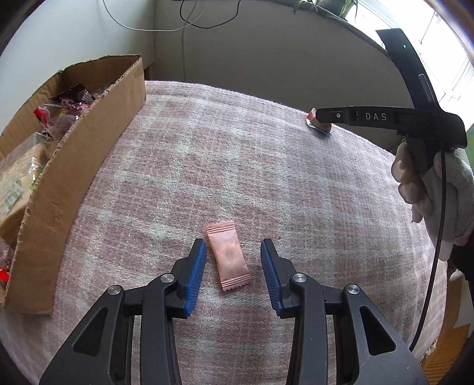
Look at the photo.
Q: Tell me the coordinates of the pink sachet in the camera's frame of reference, where the axes are x forward, y left, z up, in millimeters.
A: [121, 3, -42]
